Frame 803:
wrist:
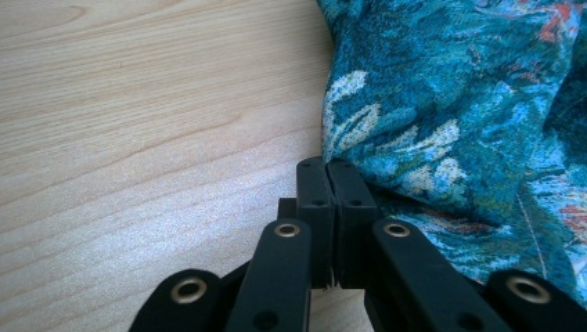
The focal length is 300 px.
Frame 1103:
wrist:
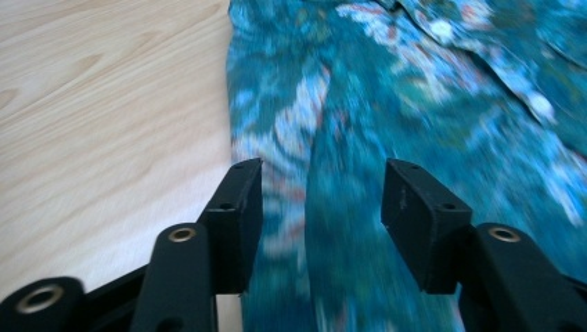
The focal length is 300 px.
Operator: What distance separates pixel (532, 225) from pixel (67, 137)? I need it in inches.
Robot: Close to 8.7 inches.
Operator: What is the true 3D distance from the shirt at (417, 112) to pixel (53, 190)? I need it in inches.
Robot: Around 7.4 inches.
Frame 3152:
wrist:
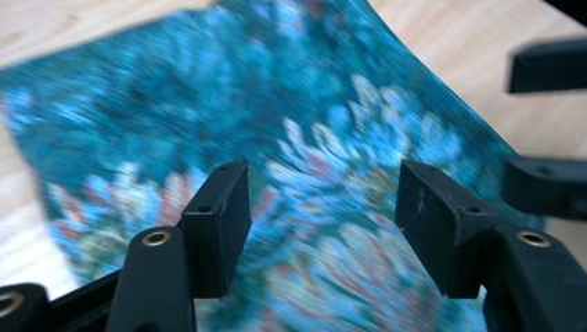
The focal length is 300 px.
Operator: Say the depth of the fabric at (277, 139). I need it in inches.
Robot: Approximately 6.4 inches.
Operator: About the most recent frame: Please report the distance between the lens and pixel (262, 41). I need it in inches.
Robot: 6.8 inches or so.
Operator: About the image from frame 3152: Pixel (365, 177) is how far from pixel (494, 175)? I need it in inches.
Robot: 2.5 inches or so.
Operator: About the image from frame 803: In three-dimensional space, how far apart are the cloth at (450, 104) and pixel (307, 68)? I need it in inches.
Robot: Straight line: 3.1 inches.
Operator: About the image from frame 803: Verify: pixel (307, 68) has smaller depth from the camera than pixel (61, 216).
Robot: no
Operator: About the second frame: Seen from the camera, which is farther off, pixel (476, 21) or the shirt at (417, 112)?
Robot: The farther one is pixel (476, 21).
